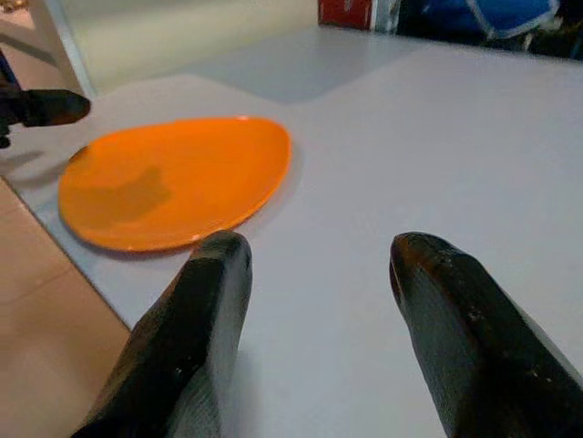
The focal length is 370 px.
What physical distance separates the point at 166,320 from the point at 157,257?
0.220m

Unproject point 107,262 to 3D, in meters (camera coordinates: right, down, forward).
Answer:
(-0.134, 0.035, 0.269)

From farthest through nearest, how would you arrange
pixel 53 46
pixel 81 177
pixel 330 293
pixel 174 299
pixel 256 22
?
pixel 256 22 → pixel 53 46 → pixel 81 177 → pixel 330 293 → pixel 174 299

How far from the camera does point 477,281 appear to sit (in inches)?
2.71

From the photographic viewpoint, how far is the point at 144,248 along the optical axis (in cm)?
26.6

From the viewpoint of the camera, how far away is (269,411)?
0.579 ft

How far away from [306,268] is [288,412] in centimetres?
9.5

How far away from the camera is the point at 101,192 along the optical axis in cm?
33.8

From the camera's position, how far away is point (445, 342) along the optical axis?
7.1 cm

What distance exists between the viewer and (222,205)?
1.019 feet

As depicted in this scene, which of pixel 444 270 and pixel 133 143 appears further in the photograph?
pixel 133 143

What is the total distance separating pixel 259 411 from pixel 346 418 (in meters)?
0.042

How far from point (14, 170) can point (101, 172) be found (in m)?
0.101

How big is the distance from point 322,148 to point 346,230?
0.130 meters

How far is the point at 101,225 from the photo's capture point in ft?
0.972

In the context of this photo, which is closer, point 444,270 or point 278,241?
point 444,270

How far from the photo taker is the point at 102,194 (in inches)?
13.20

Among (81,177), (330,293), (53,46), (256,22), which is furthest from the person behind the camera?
(256,22)

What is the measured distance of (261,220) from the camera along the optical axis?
0.292 metres

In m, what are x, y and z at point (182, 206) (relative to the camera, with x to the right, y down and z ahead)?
(-0.092, -0.007, 0.315)

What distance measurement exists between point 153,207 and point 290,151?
13.7 centimetres

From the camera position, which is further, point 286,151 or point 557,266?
point 286,151

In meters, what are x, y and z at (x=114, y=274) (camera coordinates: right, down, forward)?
(-0.125, 0.042, 0.260)
